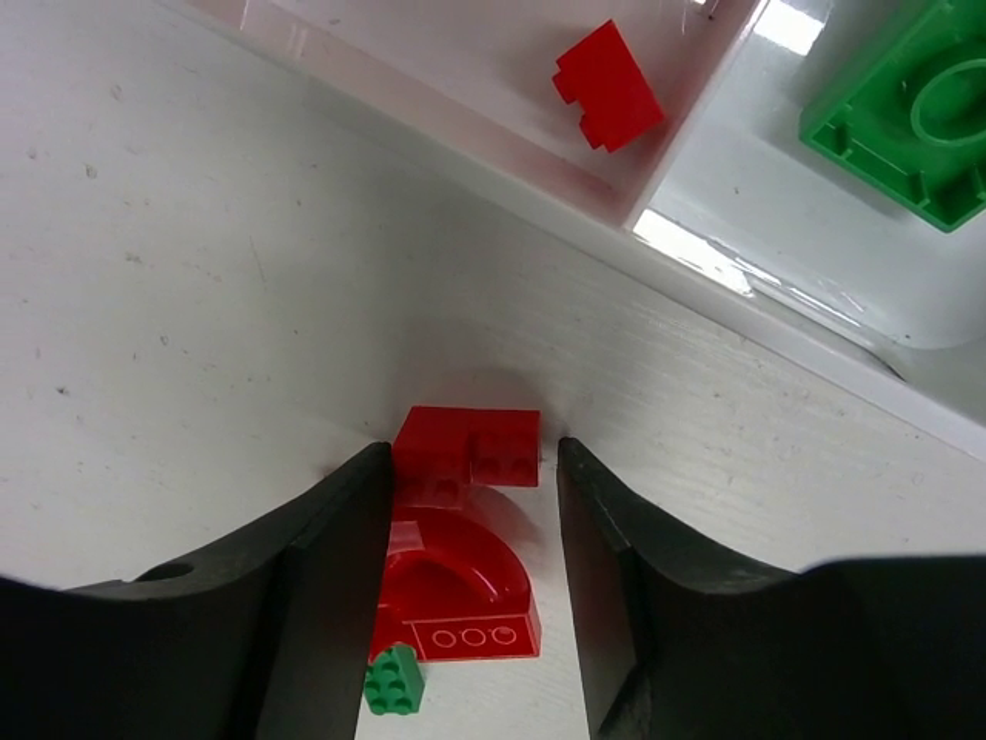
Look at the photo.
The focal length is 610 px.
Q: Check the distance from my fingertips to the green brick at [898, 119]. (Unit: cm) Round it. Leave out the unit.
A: 11
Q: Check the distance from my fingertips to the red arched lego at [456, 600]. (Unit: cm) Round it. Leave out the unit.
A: 4
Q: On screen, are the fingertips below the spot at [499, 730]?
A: no
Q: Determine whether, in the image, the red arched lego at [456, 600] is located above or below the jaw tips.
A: below
